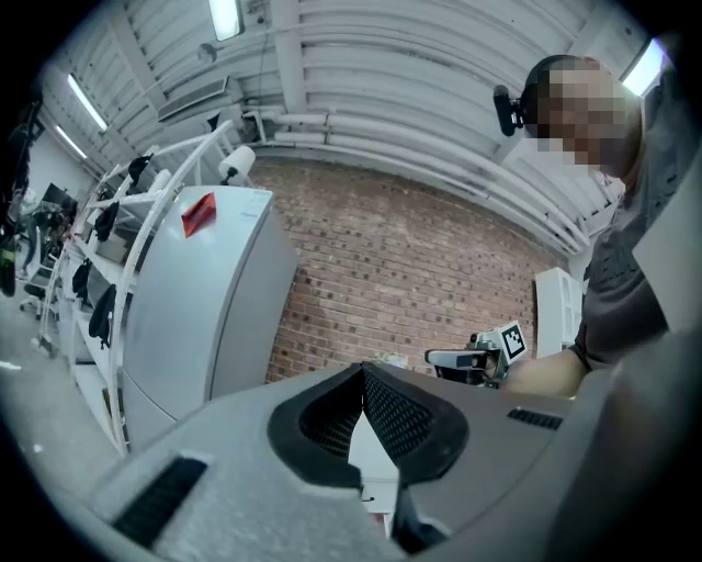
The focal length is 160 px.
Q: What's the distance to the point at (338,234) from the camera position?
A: The point at (338,234) sits about 114.1 centimetres away.
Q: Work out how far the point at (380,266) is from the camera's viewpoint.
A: I'd estimate 110.2 centimetres.
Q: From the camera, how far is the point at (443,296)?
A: 107.7 centimetres or so.
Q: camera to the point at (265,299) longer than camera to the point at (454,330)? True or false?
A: false
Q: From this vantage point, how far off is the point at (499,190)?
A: Around 109.1 centimetres.
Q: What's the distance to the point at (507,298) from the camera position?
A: Somewhere near 111.2 centimetres.
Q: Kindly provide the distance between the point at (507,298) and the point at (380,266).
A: Straight line: 115.3 centimetres.
